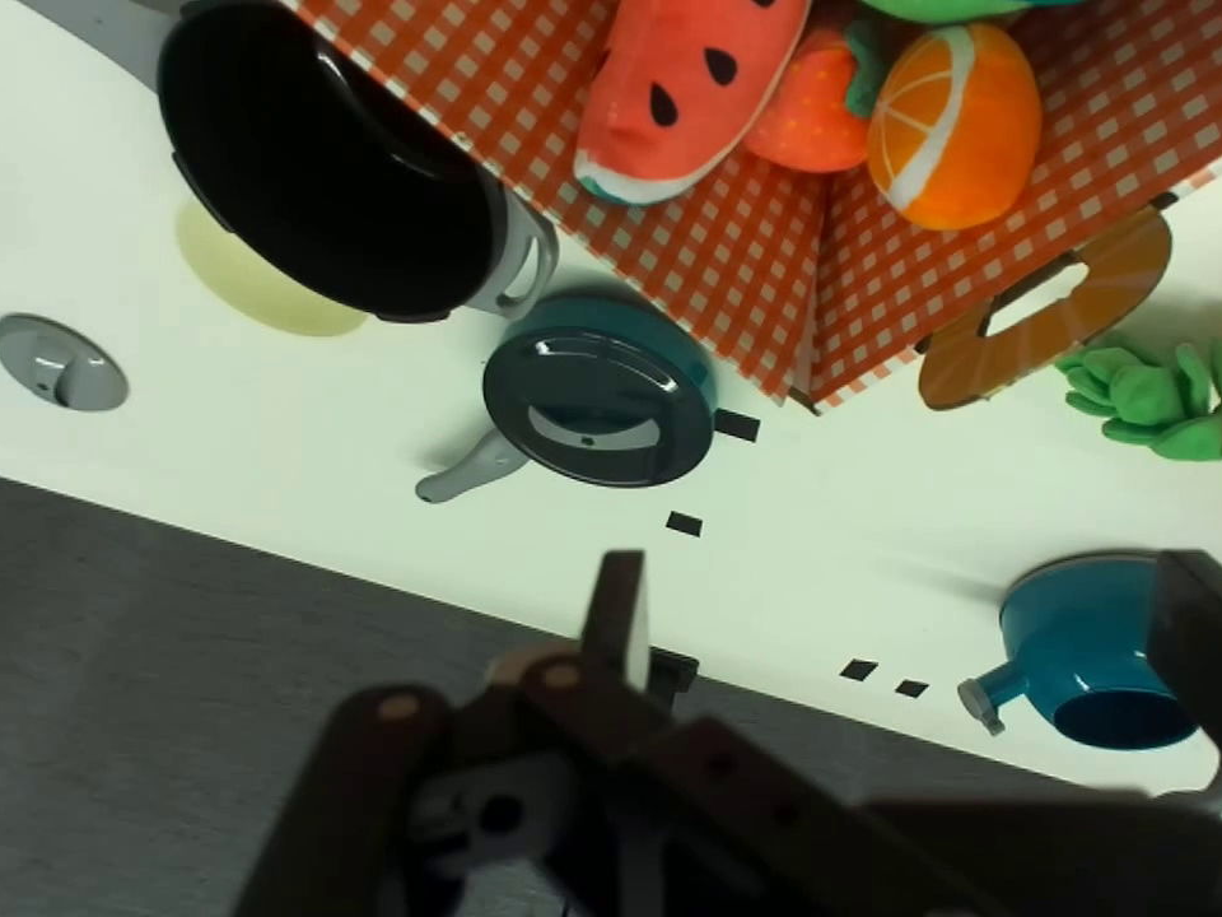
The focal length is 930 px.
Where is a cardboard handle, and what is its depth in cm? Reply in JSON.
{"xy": [978, 361], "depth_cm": 26.4}
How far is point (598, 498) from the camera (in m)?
0.55
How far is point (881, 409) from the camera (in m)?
0.45
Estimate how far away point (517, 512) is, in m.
0.57
